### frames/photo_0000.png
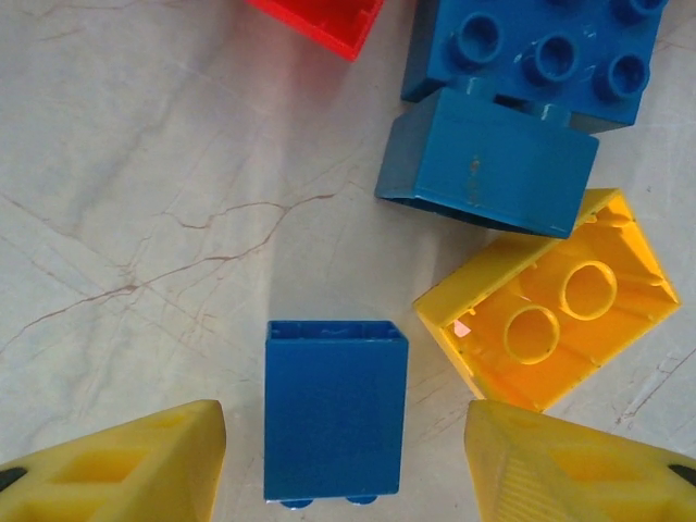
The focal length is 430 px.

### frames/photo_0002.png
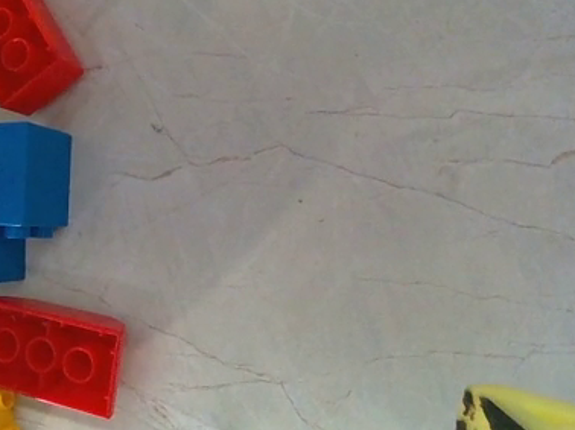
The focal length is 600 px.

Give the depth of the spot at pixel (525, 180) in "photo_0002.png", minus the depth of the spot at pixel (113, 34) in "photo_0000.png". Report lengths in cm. 11.7cm
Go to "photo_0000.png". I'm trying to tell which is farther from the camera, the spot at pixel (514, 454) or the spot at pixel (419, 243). the spot at pixel (419, 243)
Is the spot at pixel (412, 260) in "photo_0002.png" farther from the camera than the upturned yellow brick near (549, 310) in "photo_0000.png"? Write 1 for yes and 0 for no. 1
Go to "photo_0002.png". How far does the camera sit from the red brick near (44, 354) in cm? around 21.5cm
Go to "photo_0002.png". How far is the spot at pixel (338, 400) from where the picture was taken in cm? around 21.6cm
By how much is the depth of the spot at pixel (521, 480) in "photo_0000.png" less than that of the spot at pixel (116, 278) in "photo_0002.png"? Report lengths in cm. 16.6cm
